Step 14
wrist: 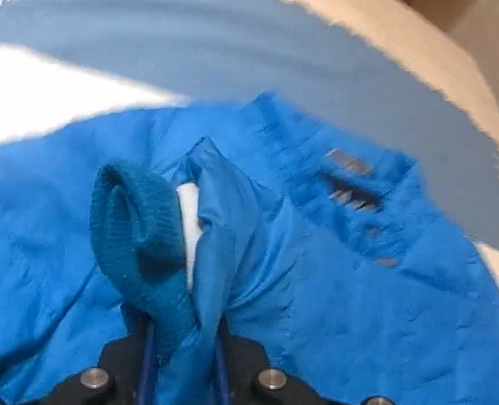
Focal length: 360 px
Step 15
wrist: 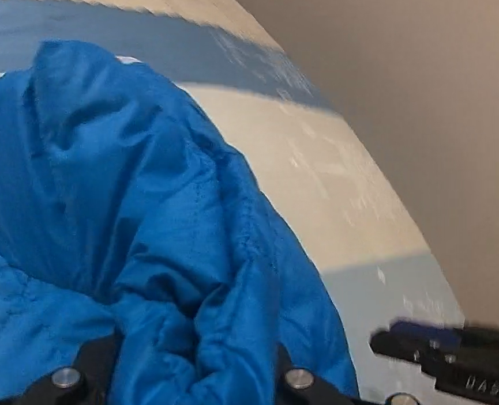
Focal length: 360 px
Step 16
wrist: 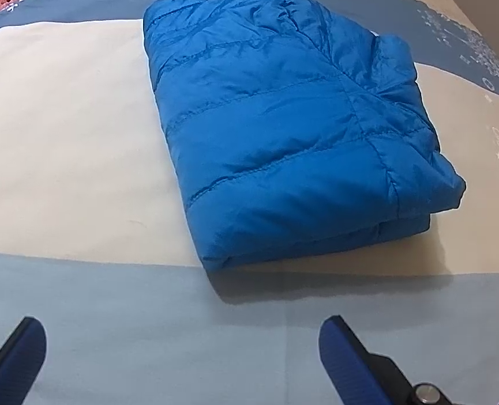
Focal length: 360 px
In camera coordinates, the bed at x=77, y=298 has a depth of 0.232 m.
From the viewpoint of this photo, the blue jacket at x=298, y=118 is 0.240 m away.
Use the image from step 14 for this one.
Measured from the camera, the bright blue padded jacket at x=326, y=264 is 0.222 m away.
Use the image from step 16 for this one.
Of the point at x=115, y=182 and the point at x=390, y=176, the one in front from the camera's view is the point at x=390, y=176.
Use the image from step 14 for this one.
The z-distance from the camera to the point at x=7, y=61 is 0.242 m.
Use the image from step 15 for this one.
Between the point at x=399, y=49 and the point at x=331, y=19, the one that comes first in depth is the point at x=399, y=49.
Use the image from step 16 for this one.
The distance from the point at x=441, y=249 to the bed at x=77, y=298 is 0.328 m.
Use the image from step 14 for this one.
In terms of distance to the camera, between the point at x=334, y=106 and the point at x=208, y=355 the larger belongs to the point at x=334, y=106.
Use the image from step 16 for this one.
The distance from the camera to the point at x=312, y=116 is 0.240 m.
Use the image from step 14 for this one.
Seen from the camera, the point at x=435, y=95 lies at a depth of 0.570 m.
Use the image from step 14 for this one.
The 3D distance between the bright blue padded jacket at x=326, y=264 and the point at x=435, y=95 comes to 0.517 m.
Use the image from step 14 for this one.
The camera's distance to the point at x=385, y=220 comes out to 0.296 m.
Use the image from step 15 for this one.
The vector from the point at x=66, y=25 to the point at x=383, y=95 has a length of 0.856 m.
